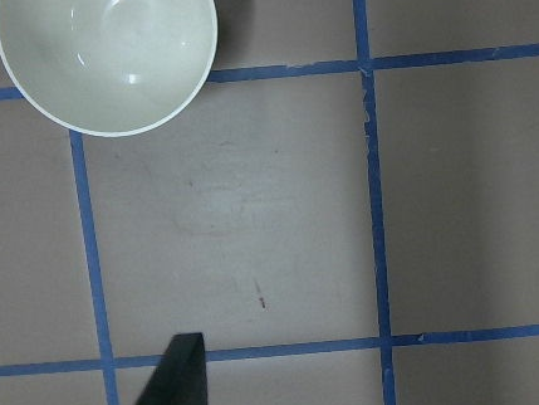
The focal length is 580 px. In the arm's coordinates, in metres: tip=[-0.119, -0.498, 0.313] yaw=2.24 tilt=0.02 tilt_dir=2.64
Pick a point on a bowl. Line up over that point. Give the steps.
Bowl: pixel (107, 16)
Going straight down, the gripper lands at: (346, 161)
Error right in the picture: about -0.187 m
Error up in the picture: about 0.121 m
Picture right, in the arm's axes = (cos(yaw), sin(yaw)) = (cos(2.24), sin(2.24)) = (-0.620, 0.784)
Picture up, in the arm's axes = (-sin(yaw), cos(yaw)) = (-0.784, -0.620)
Move = error right * picture right + error up * picture up = -0.187 * (-0.620, 0.784) + 0.121 * (-0.784, -0.620) = (0.021, -0.222) m
Target = tip + move = (-0.119, -0.498) + (0.021, -0.222) = (-0.098, -0.720) m
Length of the move = sqrt(0.021^2 + (-0.222)^2) = 0.223 m
Lined up before the move (within 0.02 m)? 0.223 >= 0.02, so no
